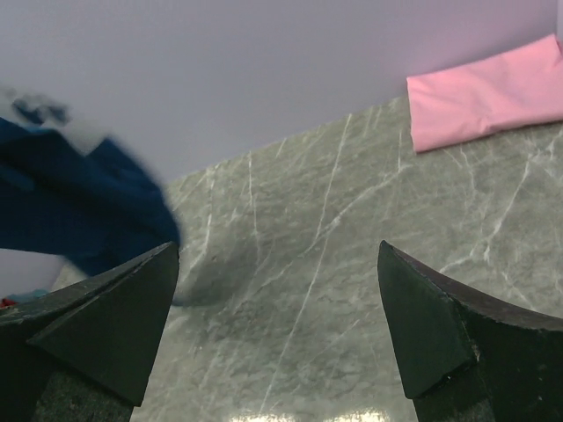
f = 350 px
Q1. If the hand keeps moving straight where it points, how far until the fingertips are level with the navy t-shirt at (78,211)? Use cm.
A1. about 13.5 centimetres

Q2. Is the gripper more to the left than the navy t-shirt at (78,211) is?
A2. no

